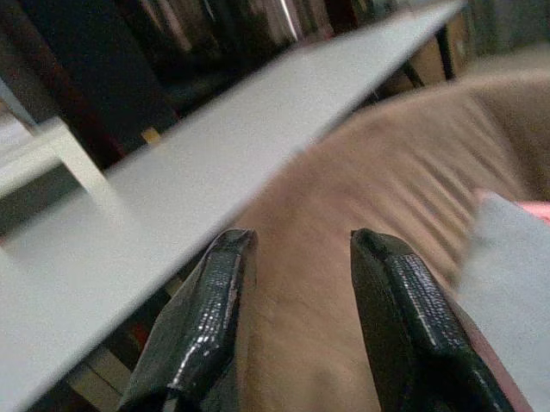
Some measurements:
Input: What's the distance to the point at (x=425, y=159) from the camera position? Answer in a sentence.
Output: I'd say 20.1 inches.
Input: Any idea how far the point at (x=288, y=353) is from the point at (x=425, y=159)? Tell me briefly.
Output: About 13.7 inches.
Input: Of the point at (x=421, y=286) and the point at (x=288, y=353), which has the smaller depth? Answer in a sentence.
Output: The point at (x=421, y=286) is nearer the lens.
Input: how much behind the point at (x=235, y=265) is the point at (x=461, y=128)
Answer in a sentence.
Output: Depth difference is 18.3 inches.
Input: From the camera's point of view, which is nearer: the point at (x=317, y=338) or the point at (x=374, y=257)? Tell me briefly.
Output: Closer: the point at (x=374, y=257)
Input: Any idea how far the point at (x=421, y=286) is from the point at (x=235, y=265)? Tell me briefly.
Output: Estimated: 1.5 inches.
